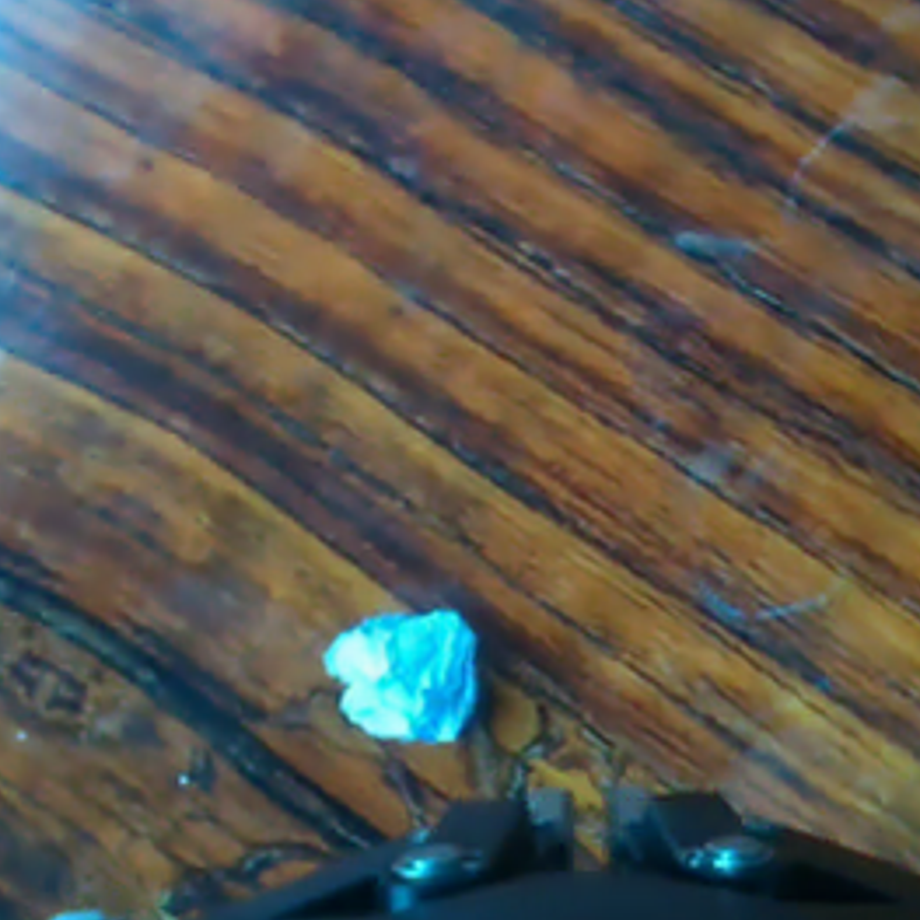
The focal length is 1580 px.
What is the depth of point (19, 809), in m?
0.37
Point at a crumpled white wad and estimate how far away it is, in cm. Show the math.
Position in the image: (407, 680)
Opposite edges: (330, 676), (477, 676)
Apparent size = 477 - 330 = 147 px
Real size ≈ 3.4 cm
Depth = focal length × real size / apparent size = 1580 × 3.4 / 147 = 36.5 cm
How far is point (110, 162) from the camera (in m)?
0.34
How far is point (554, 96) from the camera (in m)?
0.32
